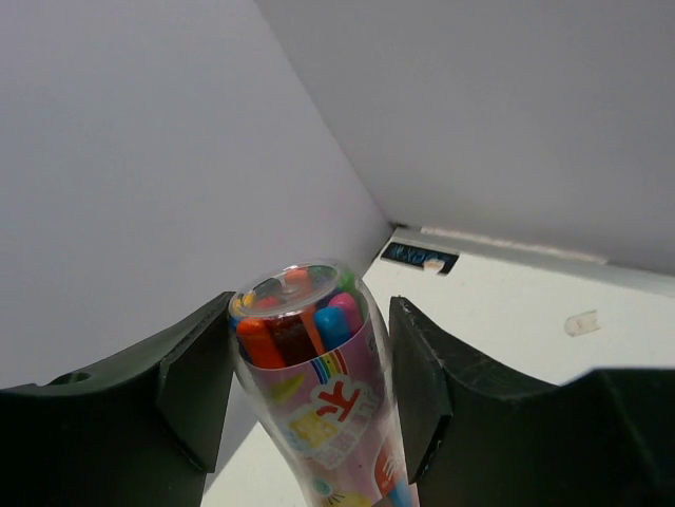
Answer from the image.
Out of pixel <261, 36> and pixel <428, 246>, closest to the camera is pixel <261, 36>.
Out of pixel <123, 290> and pixel <321, 162>, closest to the camera is pixel <123, 290>.
Out of pixel <21, 342> and pixel <303, 382>, closest to the camera is pixel <303, 382>.
Looking through the camera, pixel <426, 372> is about 9.0 centimetres away.
From pixel <123, 290> to pixel <321, 162> it is 28.4 centimetres.
The actual distance between pixel <261, 36> and pixel <426, 372> is close to 46.4 centimetres.
Pixel <303, 382> and pixel <428, 246> sit about 46.0 centimetres from each other.
